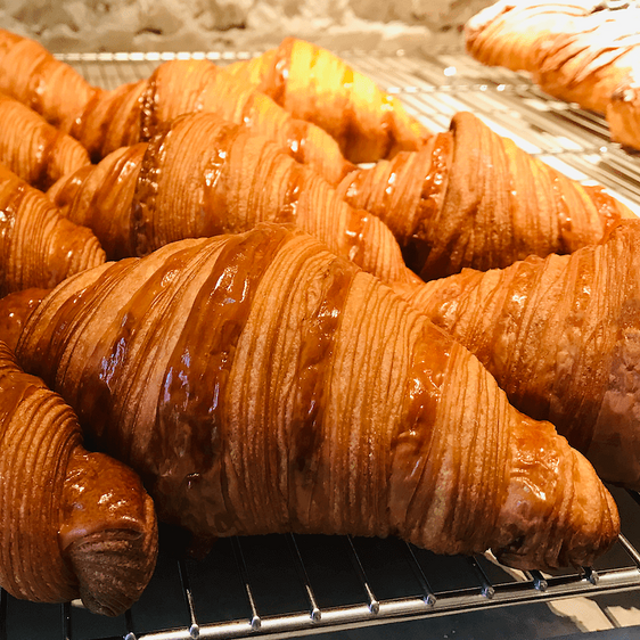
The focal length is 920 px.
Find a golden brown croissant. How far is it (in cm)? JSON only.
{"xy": [305, 403], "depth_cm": 22.3}
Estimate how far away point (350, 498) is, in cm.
22.8
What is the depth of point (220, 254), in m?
0.240
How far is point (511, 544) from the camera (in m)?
0.227
